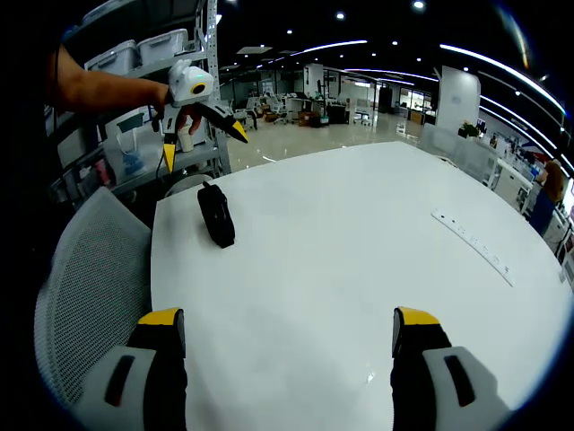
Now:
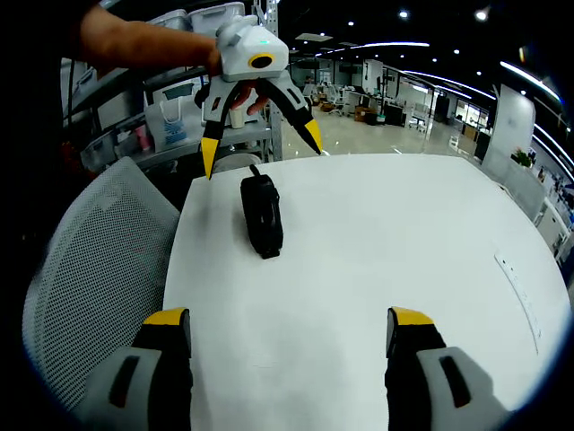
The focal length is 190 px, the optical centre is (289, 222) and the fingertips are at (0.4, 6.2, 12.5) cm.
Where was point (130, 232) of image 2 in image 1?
[115, 249]
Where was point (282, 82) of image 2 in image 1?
[210, 102]
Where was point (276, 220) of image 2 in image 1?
[227, 216]
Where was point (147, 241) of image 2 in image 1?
[129, 256]
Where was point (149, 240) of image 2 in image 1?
[130, 254]
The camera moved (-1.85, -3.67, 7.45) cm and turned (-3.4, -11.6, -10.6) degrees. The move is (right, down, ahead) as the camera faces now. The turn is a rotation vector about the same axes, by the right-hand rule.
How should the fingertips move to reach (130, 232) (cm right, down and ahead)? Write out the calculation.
Match in image 1: (115, 249)
Lens distortion: too large to triangulate
Depth ≈ 21.1 cm
Right of the camera ≈ -24.1 cm
Down from the camera ≈ 1.5 cm
Offset = (right, down, depth) - fingertips = (-24.1, 1.5, 21.1) - (0.4, 6.2, 12.5) = (-24.5, -4.7, 8.6) cm
Between the fingers? no
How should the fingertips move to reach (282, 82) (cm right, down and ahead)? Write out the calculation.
Match in image 1: (210, 102)
Lens distortion: too large to triangulate
Depth ≈ 19.9 cm
Right of the camera ≈ -1.0 cm
Down from the camera ≈ -18.3 cm
Offset = (right, down, depth) - fingertips = (-1.0, -18.3, 19.9) - (0.4, 6.2, 12.5) = (-1.4, -24.5, 7.4) cm
Between the fingers? no
